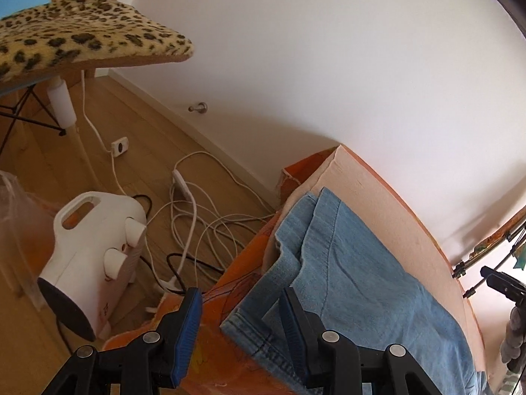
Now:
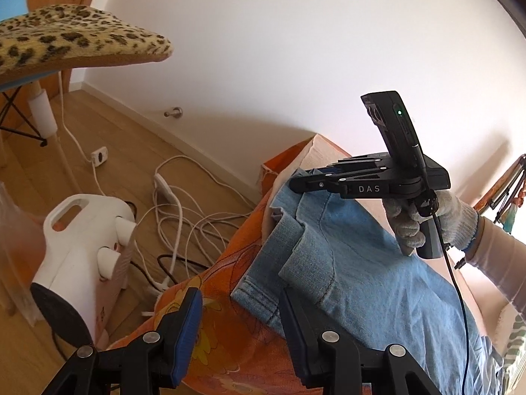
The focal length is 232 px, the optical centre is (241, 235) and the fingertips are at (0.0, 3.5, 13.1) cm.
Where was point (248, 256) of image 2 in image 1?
[244, 286]
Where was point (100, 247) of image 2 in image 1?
[108, 248]
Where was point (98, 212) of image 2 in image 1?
[109, 213]
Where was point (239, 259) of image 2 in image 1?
[235, 288]
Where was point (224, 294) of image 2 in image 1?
[215, 323]
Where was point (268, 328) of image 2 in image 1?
[253, 360]
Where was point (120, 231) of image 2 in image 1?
[130, 233]
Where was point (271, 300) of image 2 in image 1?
[259, 334]
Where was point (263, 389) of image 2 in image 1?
out of view
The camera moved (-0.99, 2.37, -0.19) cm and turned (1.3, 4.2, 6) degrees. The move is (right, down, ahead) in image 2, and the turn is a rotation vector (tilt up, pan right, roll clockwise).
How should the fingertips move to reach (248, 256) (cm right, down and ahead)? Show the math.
In image 1: (244, 286)
Lens distortion: small
Corrected for the turn = (244, 286) rotated by (-1.3, -4.2, -6) degrees = (233, 292)
Parallax in y = 292 - 256 = 36 px
Pixels from centre = 292 - 235 = 57 px
Depth = (focal length × move down - pixels from centre × move ahead) / parallax = (232 × 2.37 - 57 × (-0.19)) / 36 = (549.84 - (-10.83)) / 36 = 560.67 / 36 = 15.6 cm
Right of the camera = (x - centre x) × depth / focal length = (248 - 241) × 15.6 / 232 = 0.5 cm
Down from the camera = (y - centre y) × depth / focal length = (256 - 235) × 15.6 / 232 = 1.4 cm
From the fingertips = (right, down, depth) - fingertips = (0.5, 1.4, 15.6) - (0.0, 3.5, 13.1) = (0.5, -2.1, 2.5) cm
Between the fingers? no
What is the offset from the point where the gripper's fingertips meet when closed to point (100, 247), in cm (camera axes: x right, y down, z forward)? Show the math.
In image 1: (108, 248)
Lens distortion: too large to triangulate
Depth ≈ 22.6 cm
Right of the camera ≈ -15.8 cm
Down from the camera ≈ 1.3 cm
From the fingertips = (right, down, depth) - fingertips = (-15.8, 1.3, 22.6) - (0.0, 3.5, 13.1) = (-15.8, -2.2, 9.5) cm
Between the fingers? no
